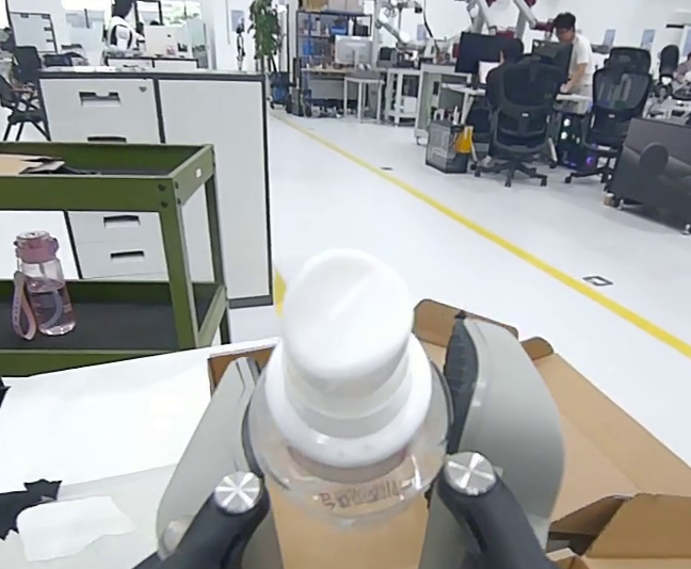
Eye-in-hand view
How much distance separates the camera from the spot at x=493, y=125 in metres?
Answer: 4.67
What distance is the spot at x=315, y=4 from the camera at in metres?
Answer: 7.04
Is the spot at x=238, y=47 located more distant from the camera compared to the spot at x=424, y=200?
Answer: Yes.
